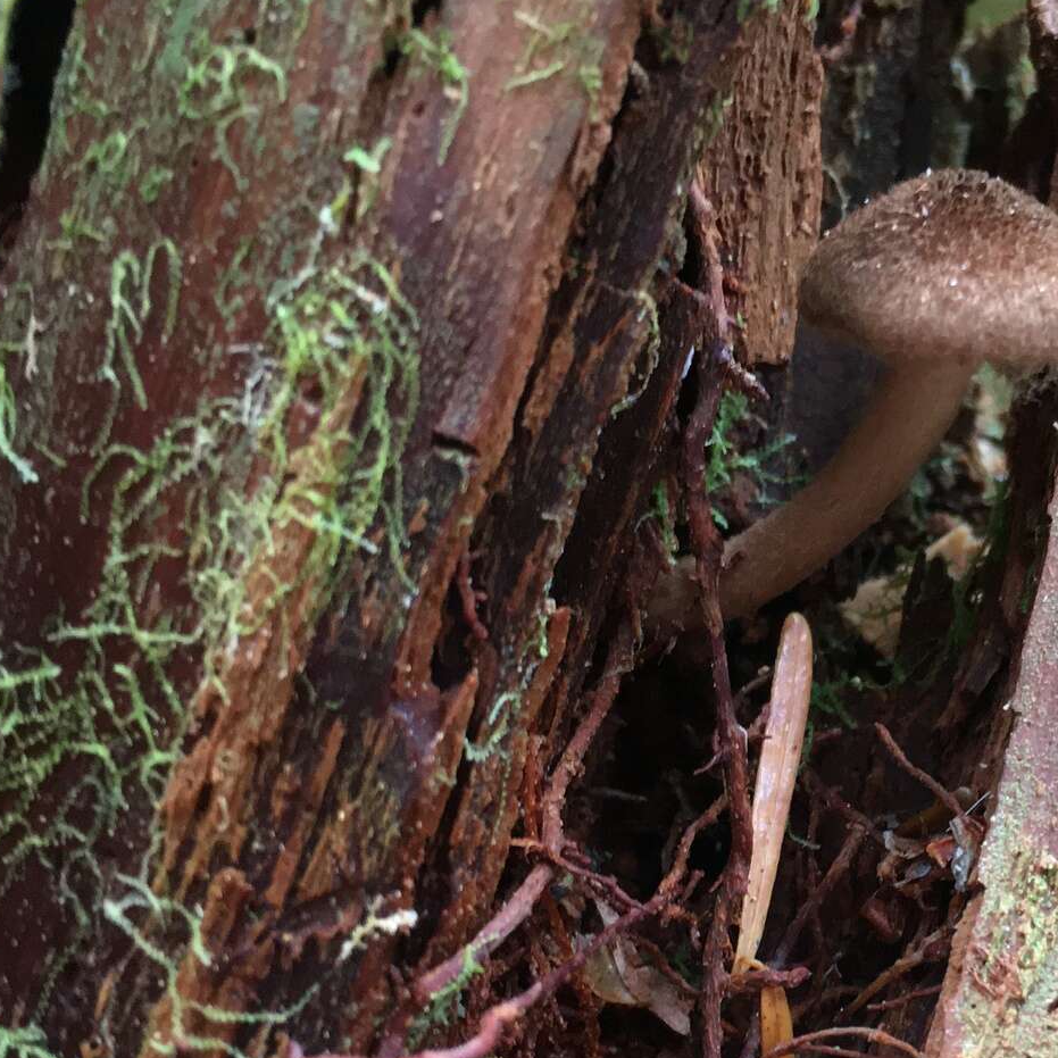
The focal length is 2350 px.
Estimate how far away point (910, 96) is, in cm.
24.8
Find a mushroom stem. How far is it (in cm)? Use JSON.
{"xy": [833, 496], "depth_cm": 21.9}
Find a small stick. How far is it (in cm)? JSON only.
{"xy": [777, 782], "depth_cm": 21.1}
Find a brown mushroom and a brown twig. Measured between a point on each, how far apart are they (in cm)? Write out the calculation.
Brown mushroom: pixel (929, 342), depth: about 19.9 cm
Brown twig: pixel (729, 760), depth: about 20.4 cm
Gap in the image plane: about 4.0 cm
Depth gap = 20.4 - 19.9 = 0.5 cm
Total distance = sqrt(gap in the image plane^2 + depth gap^2) = sqrt(4.0^2 + 0.5^2) = 4.0 cm
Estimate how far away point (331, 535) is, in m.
0.173
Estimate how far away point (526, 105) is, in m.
0.171
